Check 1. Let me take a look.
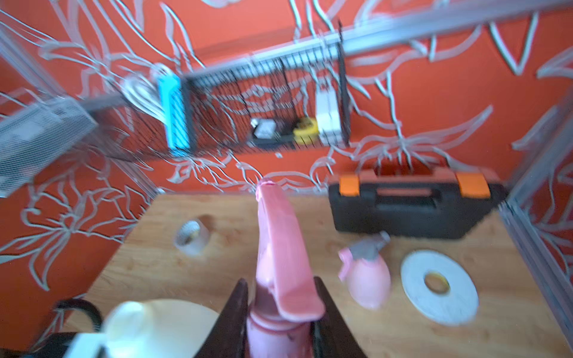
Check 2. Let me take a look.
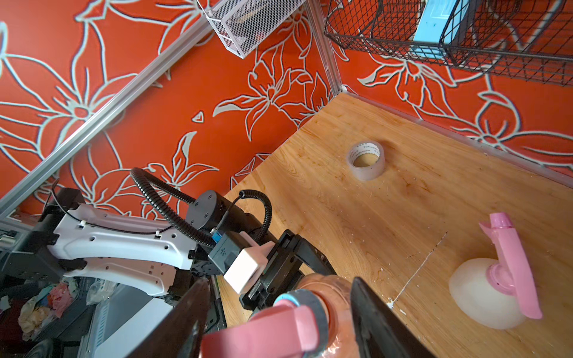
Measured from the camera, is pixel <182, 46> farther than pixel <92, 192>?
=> no
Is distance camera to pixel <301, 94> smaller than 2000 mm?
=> yes
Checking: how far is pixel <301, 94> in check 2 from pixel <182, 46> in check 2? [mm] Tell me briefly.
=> Going straight from pixel <301, 94> in check 2 to pixel <182, 46> in check 2 covers 424 mm.
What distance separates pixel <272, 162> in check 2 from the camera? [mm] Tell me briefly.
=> Looking through the camera, pixel <272, 162> in check 2 is about 760 mm away.
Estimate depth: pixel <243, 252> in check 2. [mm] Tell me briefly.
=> The depth of pixel <243, 252> in check 2 is 190 mm.
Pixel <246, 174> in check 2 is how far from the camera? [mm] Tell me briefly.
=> From where the picture was taken, pixel <246, 174> in check 2 is about 857 mm away.
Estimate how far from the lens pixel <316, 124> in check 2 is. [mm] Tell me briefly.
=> Pixel <316, 124> in check 2 is at a depth of 751 mm.
